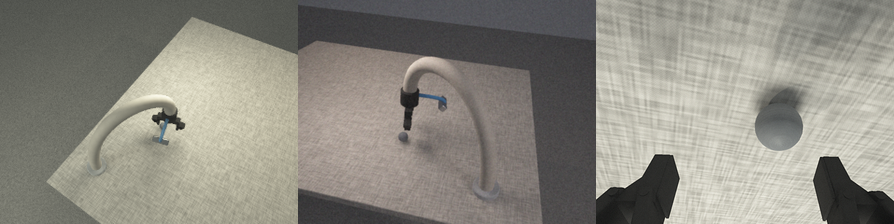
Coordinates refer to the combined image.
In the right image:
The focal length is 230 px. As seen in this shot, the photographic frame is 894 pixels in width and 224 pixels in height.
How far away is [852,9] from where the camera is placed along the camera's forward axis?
0.151m

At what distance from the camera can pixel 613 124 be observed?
8.84 inches

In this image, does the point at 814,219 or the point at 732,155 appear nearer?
the point at 732,155

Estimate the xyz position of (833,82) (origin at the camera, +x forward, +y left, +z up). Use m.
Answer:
(0.189, -0.071, 0.024)

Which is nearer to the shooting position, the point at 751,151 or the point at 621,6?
the point at 621,6

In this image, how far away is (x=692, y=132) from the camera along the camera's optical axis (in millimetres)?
231

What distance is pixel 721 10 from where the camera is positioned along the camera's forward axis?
15.2 cm

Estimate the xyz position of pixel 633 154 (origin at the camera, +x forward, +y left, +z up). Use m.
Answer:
(0.256, 0.122, -0.046)

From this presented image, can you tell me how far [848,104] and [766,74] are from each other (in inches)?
3.15

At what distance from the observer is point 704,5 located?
15.0cm

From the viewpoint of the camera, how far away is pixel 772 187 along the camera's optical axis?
29.9 cm

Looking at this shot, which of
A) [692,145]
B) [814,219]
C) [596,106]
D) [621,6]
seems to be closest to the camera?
[621,6]

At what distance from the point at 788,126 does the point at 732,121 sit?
0.062 m

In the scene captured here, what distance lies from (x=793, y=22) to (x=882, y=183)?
0.800 feet

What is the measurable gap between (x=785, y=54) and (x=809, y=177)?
0.171 meters

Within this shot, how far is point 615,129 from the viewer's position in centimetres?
22.9

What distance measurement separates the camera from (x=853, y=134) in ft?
0.757
